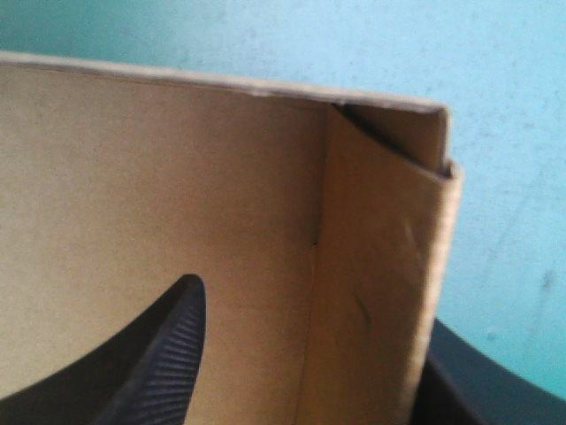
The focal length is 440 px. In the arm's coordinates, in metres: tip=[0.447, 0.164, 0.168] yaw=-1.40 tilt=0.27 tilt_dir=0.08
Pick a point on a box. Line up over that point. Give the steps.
Box: pixel (307, 198)
Spot straight below the gripper: (280, 248)
Offset right in the picture ≈ 0.012 m
Offset up in the picture ≈ 0.023 m
Picture right, in the arm's axes = (cos(yaw), sin(yaw)) = (cos(-1.40), sin(-1.40)) = (0.170, -0.985)
Picture up, in the arm's axes = (-sin(yaw), cos(yaw)) = (0.985, 0.170)
Move = offset right × picture right + offset up × picture up = 0.012 × (0.170, -0.985) + 0.023 × (0.985, 0.170) = (0.025, -0.008) m
Goal = tip + move = (0.447, 0.164) + (0.025, -0.008) = (0.472, 0.156) m
Length of the move = √(0.025² + (-0.008)²) = 0.026 m
Lined up already (within 0.02 m)? 0.026 ≥ 0.02, so no
